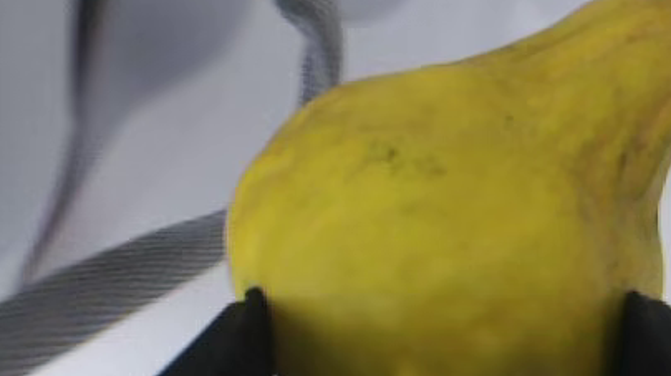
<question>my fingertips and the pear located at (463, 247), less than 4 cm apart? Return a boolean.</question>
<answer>True</answer>
